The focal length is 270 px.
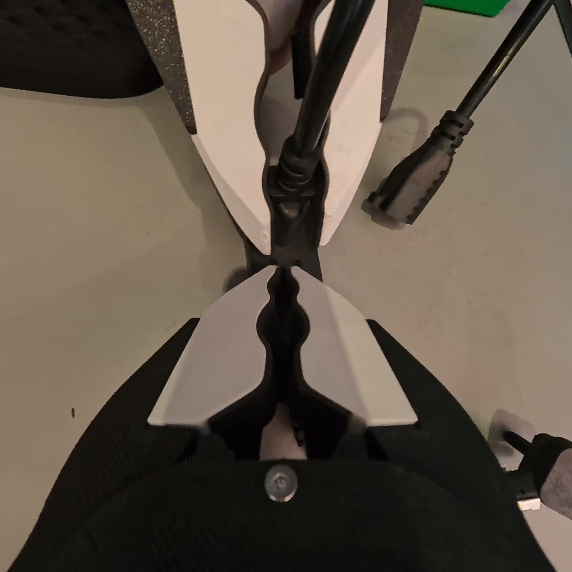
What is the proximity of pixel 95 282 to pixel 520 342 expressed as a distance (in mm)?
276

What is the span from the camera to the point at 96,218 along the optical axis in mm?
158

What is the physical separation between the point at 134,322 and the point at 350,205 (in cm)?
15.5

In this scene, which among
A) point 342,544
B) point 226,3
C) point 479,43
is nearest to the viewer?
point 342,544

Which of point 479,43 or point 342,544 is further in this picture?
point 479,43

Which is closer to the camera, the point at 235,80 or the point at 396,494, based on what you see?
the point at 396,494

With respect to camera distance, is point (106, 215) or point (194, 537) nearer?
point (194, 537)

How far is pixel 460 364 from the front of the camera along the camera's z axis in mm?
180

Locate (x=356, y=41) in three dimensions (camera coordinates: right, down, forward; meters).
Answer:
(0.017, -0.059, 0.068)

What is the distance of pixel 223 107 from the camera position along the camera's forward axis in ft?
0.316

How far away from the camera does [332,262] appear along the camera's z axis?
18.0 cm

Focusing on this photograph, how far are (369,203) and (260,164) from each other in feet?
0.374

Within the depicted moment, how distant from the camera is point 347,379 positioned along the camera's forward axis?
7.4 cm

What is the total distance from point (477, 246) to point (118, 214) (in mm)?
245

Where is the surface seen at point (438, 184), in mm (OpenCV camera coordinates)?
(89, -59, 163)

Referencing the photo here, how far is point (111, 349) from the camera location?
0.471 feet

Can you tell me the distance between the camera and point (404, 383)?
0.240 ft

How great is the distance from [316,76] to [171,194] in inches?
4.85

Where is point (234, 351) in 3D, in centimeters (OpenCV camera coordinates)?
(-1.6, 2.0, 8.4)

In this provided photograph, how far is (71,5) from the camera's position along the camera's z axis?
0.550 feet

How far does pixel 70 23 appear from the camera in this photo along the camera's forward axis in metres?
0.165

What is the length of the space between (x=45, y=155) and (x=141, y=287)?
0.097m

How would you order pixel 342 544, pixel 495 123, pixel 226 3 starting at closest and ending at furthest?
pixel 342 544
pixel 226 3
pixel 495 123
